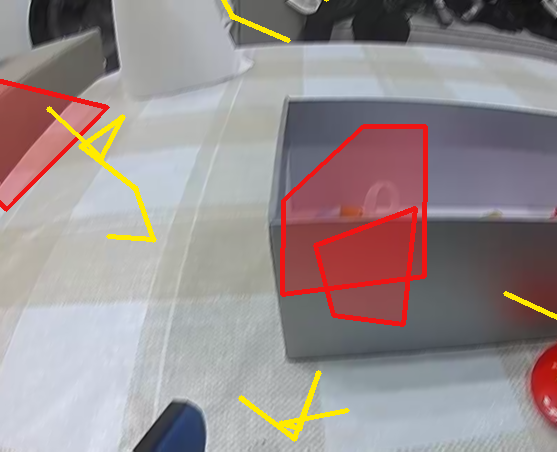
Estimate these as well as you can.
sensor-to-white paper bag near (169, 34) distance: 15 inches
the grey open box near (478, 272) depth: 5 inches
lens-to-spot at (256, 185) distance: 10 inches
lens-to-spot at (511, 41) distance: 42 inches
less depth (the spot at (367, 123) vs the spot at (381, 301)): the spot at (381, 301)
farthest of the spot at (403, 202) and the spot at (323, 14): the spot at (323, 14)
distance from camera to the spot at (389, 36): 42 inches
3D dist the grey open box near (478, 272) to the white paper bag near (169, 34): 14 inches
